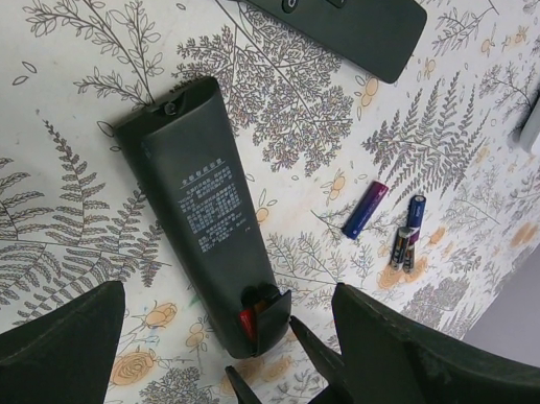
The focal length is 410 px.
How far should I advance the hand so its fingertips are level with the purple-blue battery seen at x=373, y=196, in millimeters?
121 mm
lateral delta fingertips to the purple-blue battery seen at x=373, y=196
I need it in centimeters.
right: 9.7 cm
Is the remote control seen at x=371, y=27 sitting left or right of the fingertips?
right
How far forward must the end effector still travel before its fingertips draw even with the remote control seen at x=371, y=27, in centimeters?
11.8 cm
